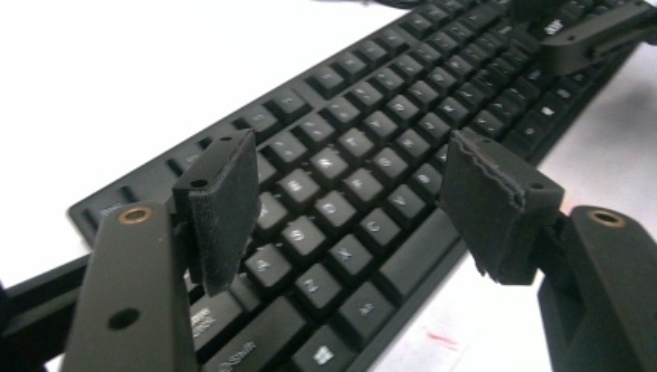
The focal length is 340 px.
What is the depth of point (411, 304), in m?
0.140
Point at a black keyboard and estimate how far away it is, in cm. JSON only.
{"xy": [357, 247], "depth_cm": 14.3}
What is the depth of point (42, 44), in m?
0.198
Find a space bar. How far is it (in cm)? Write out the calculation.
Pixel: (409, 264)
Endpoints: (405, 243), (432, 269)
Size in the image = √((432 − 405)² + (269 − 243)²) = 37 px
Real size ≈ 1.6 cm
Distance = focal length × real size ÷ size in the image = 340 × 1.6 ÷ 37 = 14.7 cm
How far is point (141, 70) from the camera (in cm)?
19.8
